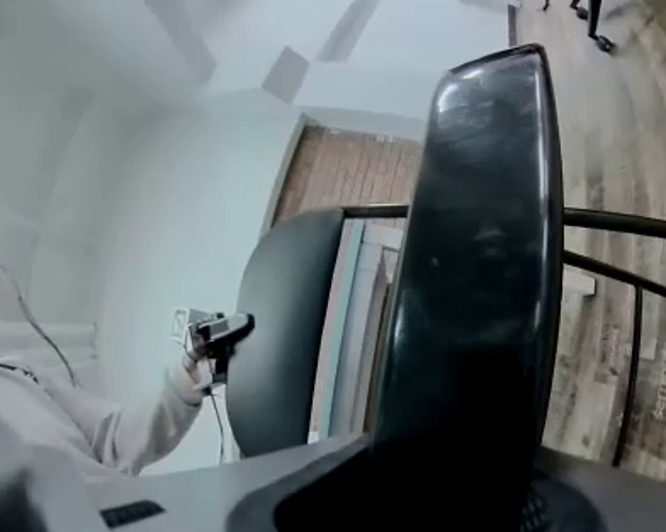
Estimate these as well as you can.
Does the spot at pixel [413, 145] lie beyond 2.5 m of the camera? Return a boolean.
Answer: false
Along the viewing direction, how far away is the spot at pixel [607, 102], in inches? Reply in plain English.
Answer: The spot at pixel [607, 102] is at a depth of 20.9 in.
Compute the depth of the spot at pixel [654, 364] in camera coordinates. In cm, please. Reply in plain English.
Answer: In camera coordinates, the spot at pixel [654, 364] has a depth of 24.7 cm.
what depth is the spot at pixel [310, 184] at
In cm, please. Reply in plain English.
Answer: The distance between the lens and the spot at pixel [310, 184] is 168.6 cm.
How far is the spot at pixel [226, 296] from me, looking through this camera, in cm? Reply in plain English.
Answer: The depth of the spot at pixel [226, 296] is 150.4 cm.
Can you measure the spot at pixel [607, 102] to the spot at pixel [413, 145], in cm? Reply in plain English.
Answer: Going straight from the spot at pixel [607, 102] to the spot at pixel [413, 145] covers 115.6 cm.
